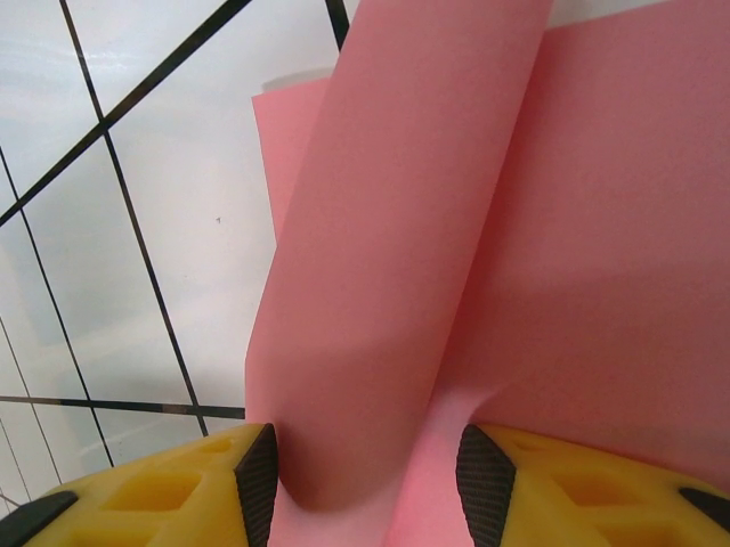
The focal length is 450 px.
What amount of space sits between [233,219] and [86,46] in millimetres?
81

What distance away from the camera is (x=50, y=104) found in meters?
0.164

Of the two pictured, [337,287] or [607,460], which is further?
[337,287]

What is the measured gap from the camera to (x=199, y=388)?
151 mm

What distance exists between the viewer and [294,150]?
0.326ft

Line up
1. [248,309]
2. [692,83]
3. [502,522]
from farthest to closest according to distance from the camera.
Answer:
[248,309] > [502,522] > [692,83]

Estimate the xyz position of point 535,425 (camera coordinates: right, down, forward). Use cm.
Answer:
(3.1, 2.7, 8.2)

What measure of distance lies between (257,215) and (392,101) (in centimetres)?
4.9

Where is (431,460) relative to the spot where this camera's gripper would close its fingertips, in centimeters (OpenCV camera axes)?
(1.2, 0.5, 0.3)

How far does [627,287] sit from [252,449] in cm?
6.8

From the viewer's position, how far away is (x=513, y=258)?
76 millimetres

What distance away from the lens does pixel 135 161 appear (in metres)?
0.139

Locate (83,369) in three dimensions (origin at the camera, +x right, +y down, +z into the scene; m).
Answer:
(-0.133, 0.043, 0.212)

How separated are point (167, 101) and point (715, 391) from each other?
136 millimetres

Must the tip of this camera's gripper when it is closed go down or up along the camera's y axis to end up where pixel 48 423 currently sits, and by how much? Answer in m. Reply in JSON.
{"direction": "down", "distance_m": 0.054}

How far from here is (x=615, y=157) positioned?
6.4 centimetres

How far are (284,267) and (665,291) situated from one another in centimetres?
7.1

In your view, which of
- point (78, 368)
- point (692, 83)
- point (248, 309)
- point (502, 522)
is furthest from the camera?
point (78, 368)

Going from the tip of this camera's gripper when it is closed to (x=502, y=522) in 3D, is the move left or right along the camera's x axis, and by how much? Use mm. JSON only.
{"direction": "right", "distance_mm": 22}

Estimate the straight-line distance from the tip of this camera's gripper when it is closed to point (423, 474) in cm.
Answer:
1.5

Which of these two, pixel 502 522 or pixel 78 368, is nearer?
pixel 502 522

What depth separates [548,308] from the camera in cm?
7.5

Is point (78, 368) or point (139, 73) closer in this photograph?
point (139, 73)

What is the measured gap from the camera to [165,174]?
13.1 centimetres

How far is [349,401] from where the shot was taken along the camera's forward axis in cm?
9.5

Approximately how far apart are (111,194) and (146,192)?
23 mm

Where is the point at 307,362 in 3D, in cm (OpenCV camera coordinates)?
(-1.2, 1.8, 9.8)
